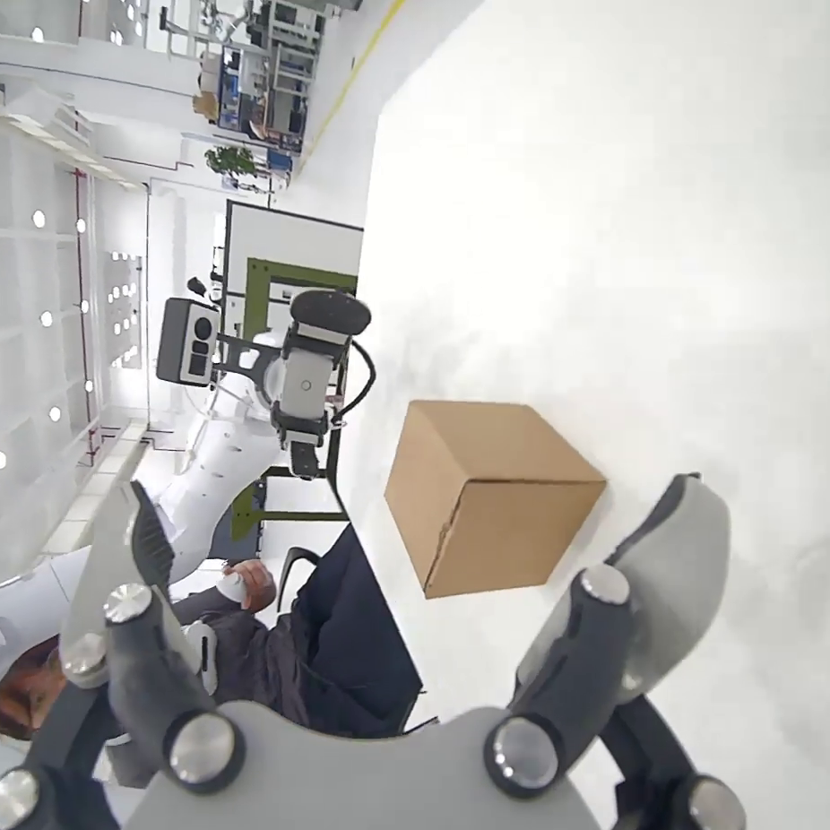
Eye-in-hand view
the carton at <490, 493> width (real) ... 12.7 cm
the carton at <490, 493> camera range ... 20.3 cm
